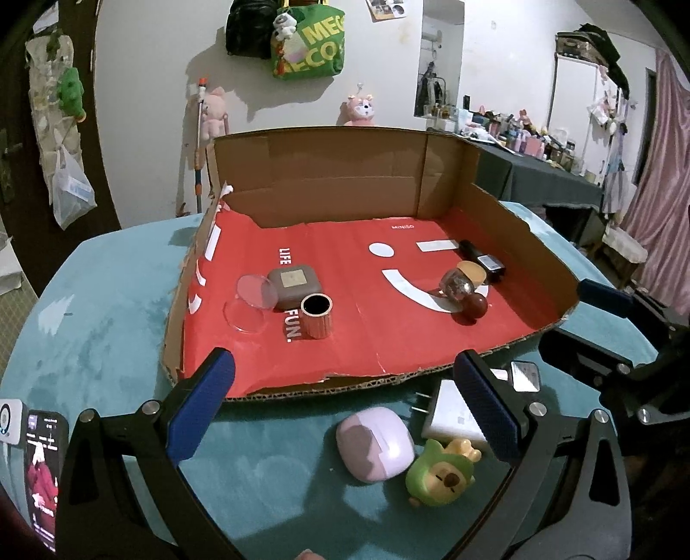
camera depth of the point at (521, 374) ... 17.6 centimeters
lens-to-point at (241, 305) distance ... 23.2 centimeters
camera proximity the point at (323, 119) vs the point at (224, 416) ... the point at (224, 416)
